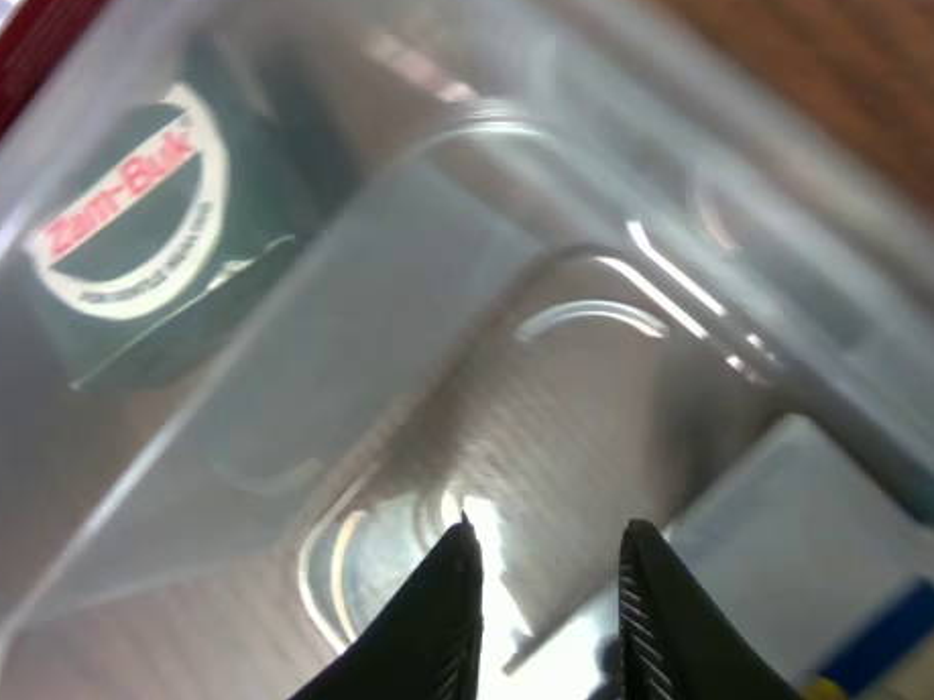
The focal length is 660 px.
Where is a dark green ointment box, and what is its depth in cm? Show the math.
Pixel: (182, 222)
Endpoints: (58, 347), (272, 127)
Apparent size = sqrt((272 - 58)^2 + (347 - 127)^2) = 307 px
True size ≈ 6.9 cm
Depth = focal length * true size / apparent size = 660 * 6.9 / 307 = 14.8 cm
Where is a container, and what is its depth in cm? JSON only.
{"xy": [611, 298], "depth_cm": 14.0}
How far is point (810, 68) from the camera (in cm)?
13.2
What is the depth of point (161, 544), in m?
0.167
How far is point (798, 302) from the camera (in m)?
0.131
